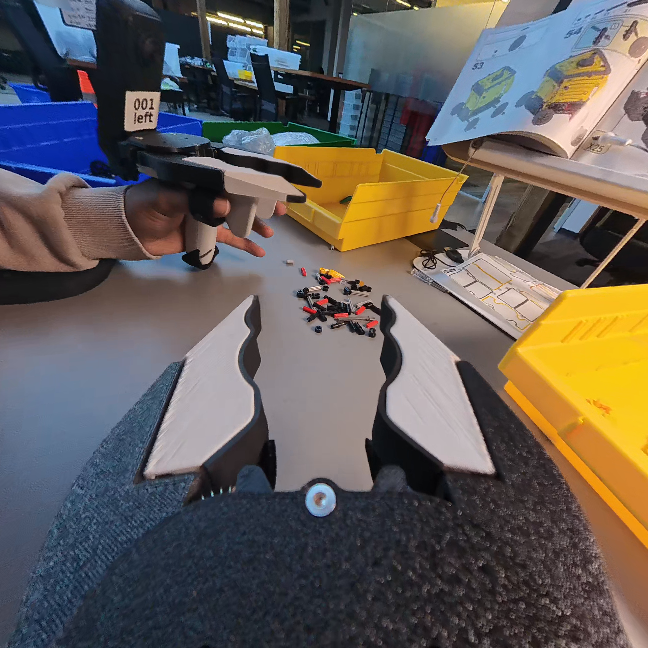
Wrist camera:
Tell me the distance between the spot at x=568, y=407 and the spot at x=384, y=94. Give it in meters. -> 6.107 m.
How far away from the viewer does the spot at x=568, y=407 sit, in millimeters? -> 187 mm.
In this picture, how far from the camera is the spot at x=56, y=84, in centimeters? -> 204.3 cm.
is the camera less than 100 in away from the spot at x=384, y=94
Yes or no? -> No.
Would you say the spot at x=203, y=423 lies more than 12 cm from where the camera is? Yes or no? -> No.
